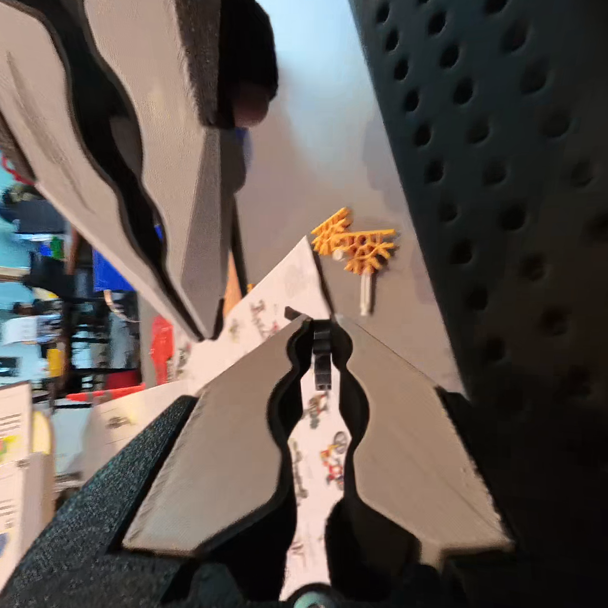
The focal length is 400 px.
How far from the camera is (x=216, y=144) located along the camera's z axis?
0.115m

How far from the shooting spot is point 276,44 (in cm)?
39.0

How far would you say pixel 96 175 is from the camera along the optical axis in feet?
0.406

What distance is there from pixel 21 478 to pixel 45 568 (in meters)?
0.467

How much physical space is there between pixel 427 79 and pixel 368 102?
76 mm

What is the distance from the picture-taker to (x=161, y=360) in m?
0.625

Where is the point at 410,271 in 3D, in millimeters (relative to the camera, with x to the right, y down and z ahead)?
(59, -16, 220)

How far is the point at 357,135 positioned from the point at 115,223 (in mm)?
195

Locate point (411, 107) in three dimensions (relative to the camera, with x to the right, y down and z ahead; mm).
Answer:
(55, -95, 213)

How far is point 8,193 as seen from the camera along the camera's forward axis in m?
3.107

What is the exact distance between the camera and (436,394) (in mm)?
92

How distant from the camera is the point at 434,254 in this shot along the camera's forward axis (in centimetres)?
18.2

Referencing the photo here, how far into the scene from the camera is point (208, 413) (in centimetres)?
8.8

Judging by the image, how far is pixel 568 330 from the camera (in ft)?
0.417

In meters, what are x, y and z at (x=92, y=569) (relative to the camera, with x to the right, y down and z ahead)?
(-0.032, 0.041, 0.056)

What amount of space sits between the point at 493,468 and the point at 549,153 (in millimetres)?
121
